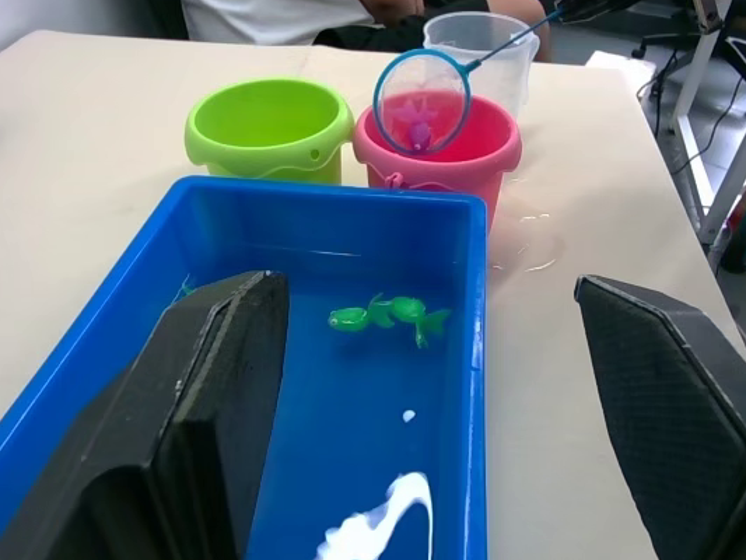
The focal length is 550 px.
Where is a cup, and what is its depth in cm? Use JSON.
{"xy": [442, 30], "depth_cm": 51.2}
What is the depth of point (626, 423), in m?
0.08
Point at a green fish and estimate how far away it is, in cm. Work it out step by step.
Pixel: (406, 310)
Endpoints: (345, 308), (442, 328)
Span in the image = √((442 − 345)² + (328 − 308)²) = 99 px
Physical span ≈ 6.1 cm
Depth = focal length × physical span ÷ span in the image = 550 × 6.1 ÷ 99 = 33.9 cm
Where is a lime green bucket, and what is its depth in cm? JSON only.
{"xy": [297, 125], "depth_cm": 44.5}
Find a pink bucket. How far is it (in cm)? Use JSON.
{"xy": [470, 164], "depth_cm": 34.9}
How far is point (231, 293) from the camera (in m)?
0.08
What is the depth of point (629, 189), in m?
0.50
